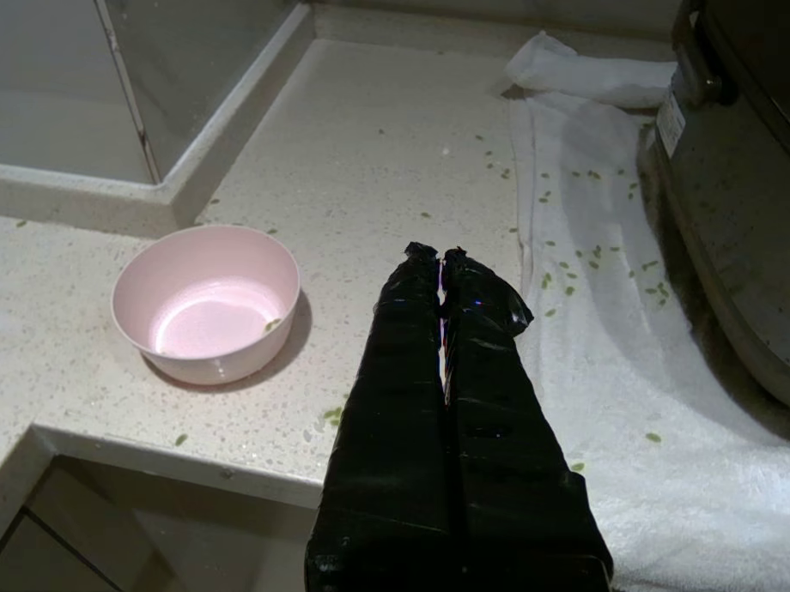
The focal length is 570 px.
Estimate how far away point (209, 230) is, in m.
0.40
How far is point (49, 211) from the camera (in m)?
0.46
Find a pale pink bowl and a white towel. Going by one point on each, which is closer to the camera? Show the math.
Pale pink bowl: pixel (205, 292), depth ≈ 41.7 cm
White towel: pixel (762, 509), depth ≈ 32.9 cm
Depths: 32.9 < 41.7
Answer: white towel
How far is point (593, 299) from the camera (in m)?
0.43
